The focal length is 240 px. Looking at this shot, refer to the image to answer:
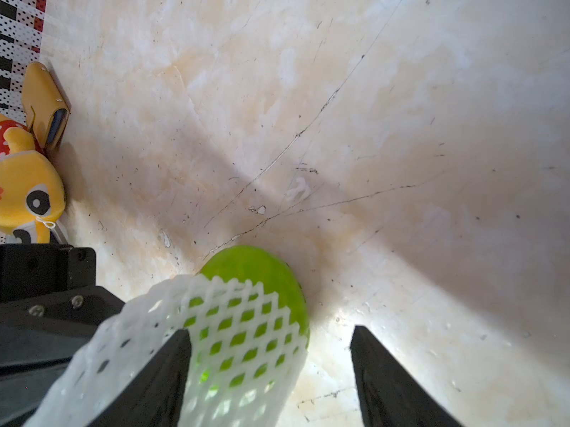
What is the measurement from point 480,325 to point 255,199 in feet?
0.471

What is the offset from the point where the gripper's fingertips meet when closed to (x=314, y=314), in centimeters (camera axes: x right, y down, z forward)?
(2.6, 1.4, 6.9)

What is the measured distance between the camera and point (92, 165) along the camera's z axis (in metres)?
0.296

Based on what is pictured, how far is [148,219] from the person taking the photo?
24.4 cm

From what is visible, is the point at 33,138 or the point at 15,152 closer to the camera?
the point at 15,152

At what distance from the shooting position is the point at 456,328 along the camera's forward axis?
0.130m

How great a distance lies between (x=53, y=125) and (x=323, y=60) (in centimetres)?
39.7

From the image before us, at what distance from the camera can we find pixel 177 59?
0.211 meters

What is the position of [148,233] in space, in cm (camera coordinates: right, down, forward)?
(-14.8, 2.0, 24.6)

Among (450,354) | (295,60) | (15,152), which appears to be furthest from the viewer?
(15,152)

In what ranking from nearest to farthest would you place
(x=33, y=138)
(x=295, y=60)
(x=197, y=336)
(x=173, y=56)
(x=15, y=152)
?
(x=197, y=336) < (x=295, y=60) < (x=173, y=56) < (x=15, y=152) < (x=33, y=138)

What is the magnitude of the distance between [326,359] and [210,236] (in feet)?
0.408

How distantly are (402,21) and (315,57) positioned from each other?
0.160ft

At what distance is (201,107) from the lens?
0.200 meters

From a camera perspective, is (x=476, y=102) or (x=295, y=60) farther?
(x=295, y=60)

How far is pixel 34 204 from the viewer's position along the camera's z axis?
0.907 ft

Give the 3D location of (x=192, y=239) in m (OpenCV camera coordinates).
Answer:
(-0.085, 0.022, 0.215)

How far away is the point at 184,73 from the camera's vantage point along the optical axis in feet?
0.681

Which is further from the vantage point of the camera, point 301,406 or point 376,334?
point 301,406

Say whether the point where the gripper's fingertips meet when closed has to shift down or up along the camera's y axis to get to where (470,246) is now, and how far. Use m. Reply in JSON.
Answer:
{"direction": "up", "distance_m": 0.034}

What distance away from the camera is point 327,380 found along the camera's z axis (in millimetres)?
163

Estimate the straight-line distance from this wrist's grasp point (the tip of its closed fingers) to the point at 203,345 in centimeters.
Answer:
2.9

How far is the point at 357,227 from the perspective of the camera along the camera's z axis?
0.149m

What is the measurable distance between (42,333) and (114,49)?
0.964 ft

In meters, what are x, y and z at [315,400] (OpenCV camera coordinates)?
(0.020, 0.120, 0.168)

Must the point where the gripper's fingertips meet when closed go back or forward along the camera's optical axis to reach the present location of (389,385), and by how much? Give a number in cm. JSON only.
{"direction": "back", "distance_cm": 2.1}

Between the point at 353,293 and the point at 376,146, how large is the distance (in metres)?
0.083
